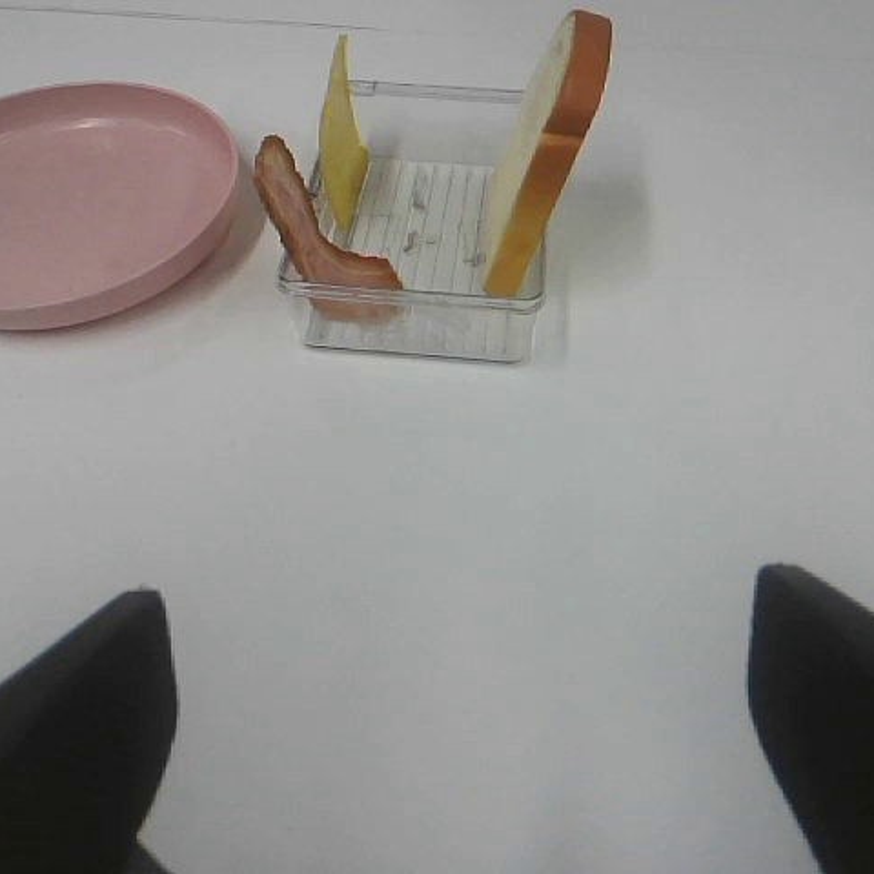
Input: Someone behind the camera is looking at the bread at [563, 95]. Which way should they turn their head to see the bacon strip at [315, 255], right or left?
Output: left
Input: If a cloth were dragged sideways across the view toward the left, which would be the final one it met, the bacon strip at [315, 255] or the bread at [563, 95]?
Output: the bacon strip
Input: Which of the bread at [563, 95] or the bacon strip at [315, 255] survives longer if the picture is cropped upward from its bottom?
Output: the bread
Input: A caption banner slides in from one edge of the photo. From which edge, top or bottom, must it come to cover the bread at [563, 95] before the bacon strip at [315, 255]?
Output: top
